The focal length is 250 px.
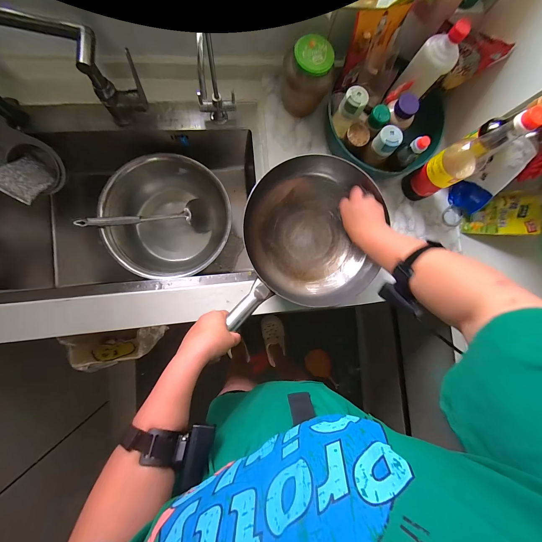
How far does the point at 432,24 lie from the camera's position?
1.689 ft

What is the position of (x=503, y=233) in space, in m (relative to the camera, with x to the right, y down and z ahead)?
(0.610, -0.100, 0.654)

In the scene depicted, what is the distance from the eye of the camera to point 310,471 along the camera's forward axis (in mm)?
205

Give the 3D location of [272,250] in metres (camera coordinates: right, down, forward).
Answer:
(0.003, -0.047, 0.572)

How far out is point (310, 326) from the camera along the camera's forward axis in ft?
4.854

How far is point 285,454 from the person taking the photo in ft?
0.752

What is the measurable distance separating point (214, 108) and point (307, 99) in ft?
0.723

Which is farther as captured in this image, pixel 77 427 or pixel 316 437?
pixel 77 427

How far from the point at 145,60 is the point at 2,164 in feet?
1.323

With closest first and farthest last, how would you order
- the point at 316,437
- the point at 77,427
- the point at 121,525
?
the point at 316,437, the point at 121,525, the point at 77,427

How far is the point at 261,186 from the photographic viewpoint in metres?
0.558

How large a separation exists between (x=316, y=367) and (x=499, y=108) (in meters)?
1.308

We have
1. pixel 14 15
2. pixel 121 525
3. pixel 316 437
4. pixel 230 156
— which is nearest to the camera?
pixel 316 437

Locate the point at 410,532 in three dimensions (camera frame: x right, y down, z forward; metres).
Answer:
(0.086, 0.161, 0.154)

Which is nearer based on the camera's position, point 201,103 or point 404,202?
point 201,103

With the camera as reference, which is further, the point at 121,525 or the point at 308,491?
the point at 121,525

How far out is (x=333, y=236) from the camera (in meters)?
0.614

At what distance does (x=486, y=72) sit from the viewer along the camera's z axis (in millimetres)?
562

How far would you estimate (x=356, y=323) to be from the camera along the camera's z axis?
141.9 centimetres

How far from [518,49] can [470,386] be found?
0.723 m

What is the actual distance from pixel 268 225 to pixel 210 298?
22.1cm

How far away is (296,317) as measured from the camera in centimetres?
148.9

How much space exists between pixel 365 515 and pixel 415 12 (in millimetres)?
807
